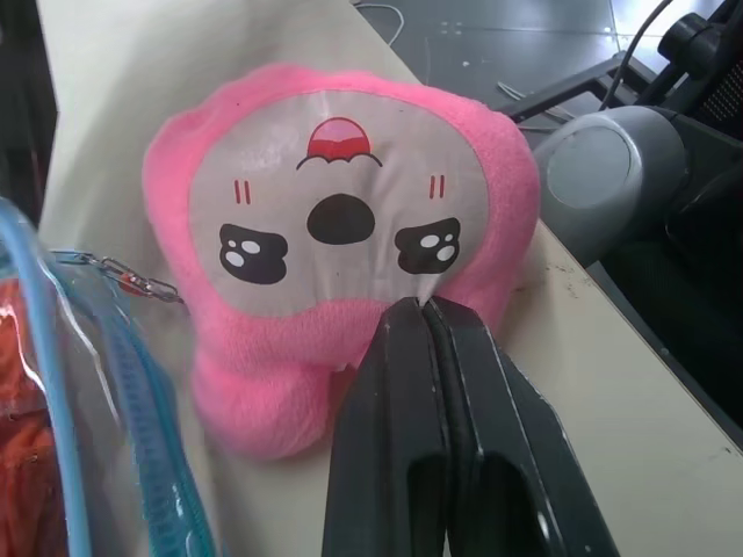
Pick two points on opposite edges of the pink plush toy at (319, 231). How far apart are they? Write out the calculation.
Physical span ≈ 9.0 cm
Edge pixels: (190, 313), (504, 116)
Span in the image = √((504 - 190)² + (313 - 116)²) = 371 px
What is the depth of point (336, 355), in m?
0.10
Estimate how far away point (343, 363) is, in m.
0.11
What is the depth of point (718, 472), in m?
0.13
